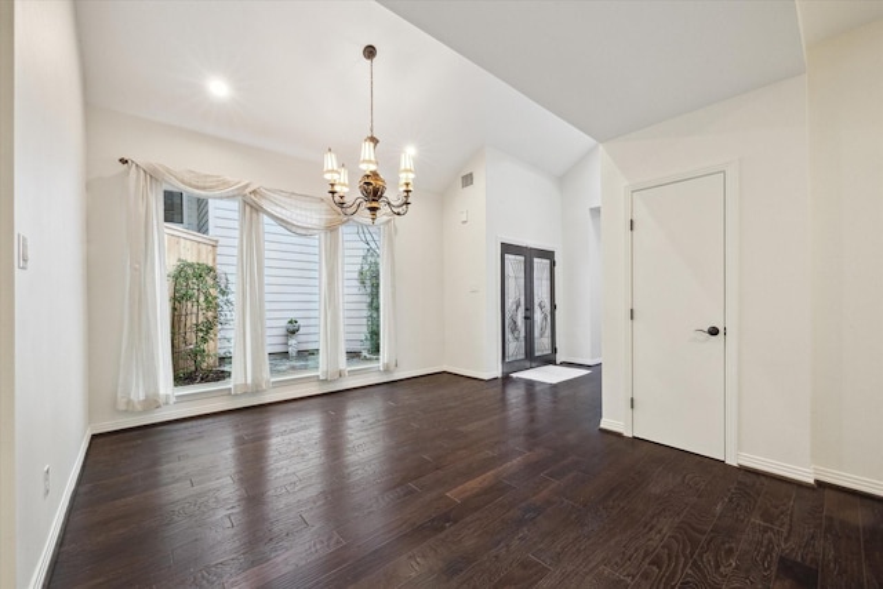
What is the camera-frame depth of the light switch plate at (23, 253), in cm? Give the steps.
Edges: (23, 234), (22, 270)
Physical size parallel to the image plane ≈ 13.9 cm
Size in pixels = √((23 - 22)² + (270 - 234)²) = 36 px
Focal length ≈ 370 px
Depth = focal length × physical size / size in pixels = 370 × 13.9 / 36 = 142.9 cm
